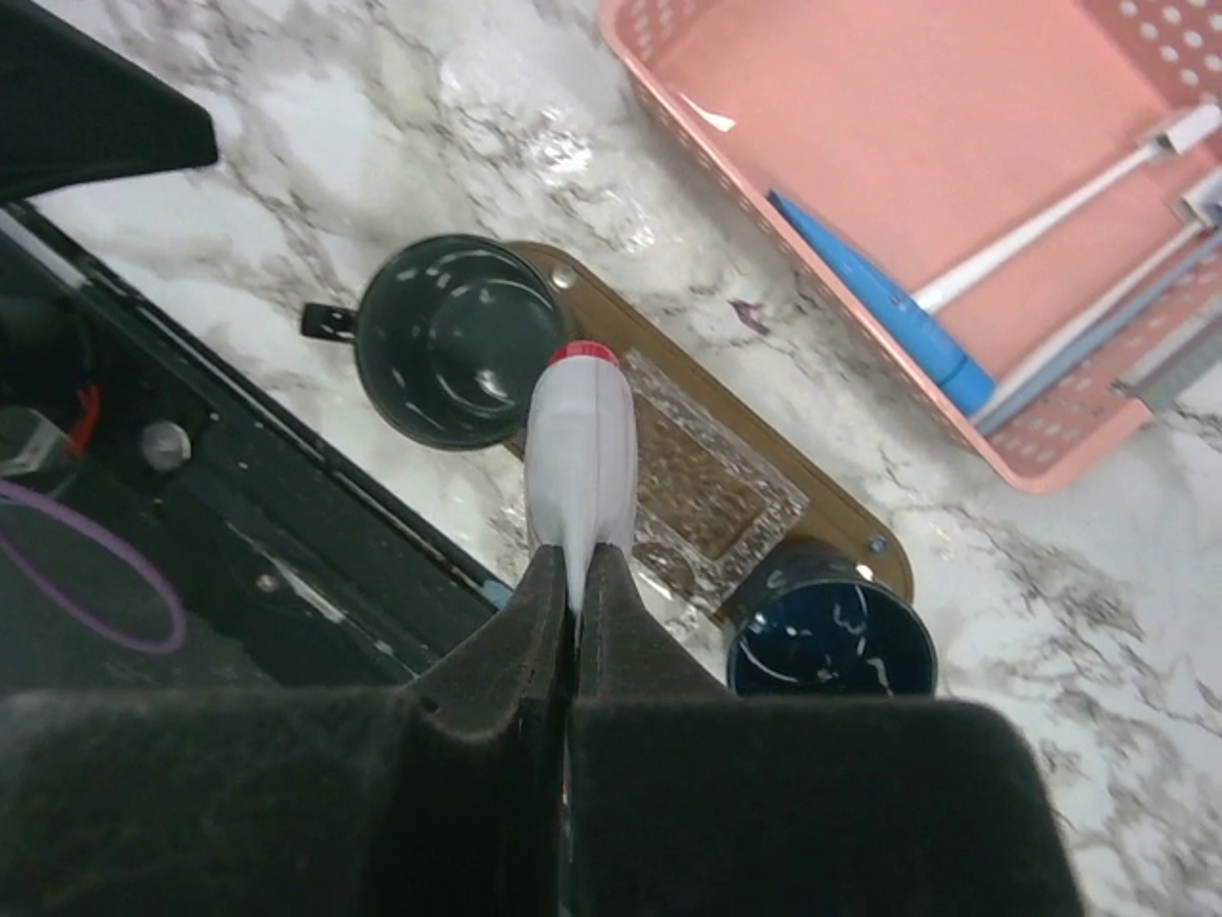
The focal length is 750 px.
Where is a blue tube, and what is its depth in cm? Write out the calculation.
Location: (936, 352)
Edges: (803, 210), (984, 404)
Size in the image = sqrt((984 - 803)**2 + (404 - 210)**2) = 265 px
Actual size ~ 13.1 cm
Depth = focal length * actual size / size in the image = 750 * 13.1 / 265 = 37.1 cm
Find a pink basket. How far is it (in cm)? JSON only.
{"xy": [927, 123], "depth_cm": 38.8}
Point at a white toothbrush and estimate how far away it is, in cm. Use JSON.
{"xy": [1173, 138], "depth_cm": 35.2}
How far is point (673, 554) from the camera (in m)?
0.327
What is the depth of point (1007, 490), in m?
0.415
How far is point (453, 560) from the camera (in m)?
0.452
